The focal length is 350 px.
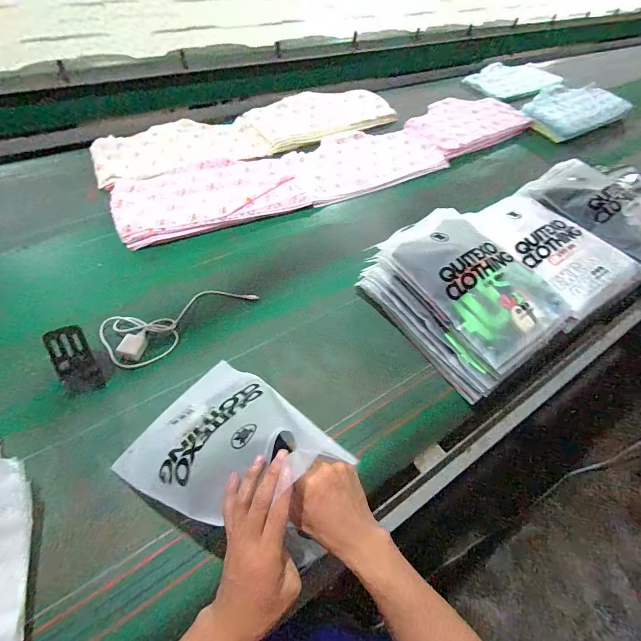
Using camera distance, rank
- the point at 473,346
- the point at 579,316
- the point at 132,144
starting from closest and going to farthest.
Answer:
the point at 473,346 < the point at 579,316 < the point at 132,144

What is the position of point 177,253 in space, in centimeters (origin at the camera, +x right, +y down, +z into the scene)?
(-35.0, -16.3, 84.6)

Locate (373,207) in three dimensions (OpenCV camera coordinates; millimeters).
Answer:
(151, -319, 976)

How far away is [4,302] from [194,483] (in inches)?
26.65

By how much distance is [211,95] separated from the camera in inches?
59.25

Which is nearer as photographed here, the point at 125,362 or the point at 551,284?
the point at 125,362

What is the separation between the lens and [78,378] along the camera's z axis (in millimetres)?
612

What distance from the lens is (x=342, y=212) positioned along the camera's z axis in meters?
0.964

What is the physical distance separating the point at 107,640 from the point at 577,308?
3.095 ft

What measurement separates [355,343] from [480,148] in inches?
37.75

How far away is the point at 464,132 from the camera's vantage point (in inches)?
50.64

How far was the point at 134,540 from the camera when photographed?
1.650 ft

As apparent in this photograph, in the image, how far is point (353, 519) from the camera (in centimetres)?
38.0

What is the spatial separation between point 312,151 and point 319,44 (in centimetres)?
99.8

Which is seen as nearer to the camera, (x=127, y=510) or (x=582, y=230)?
(x=127, y=510)

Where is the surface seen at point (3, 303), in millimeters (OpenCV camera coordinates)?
(-700, -39, 762)

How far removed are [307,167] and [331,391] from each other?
0.726 metres

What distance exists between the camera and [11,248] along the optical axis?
830mm

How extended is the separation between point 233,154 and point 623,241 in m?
1.037

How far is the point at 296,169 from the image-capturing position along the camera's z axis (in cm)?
102.9

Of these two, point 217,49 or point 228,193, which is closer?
point 228,193

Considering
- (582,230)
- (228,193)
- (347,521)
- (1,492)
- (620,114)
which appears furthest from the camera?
(620,114)

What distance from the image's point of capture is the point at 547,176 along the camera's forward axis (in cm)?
94.3
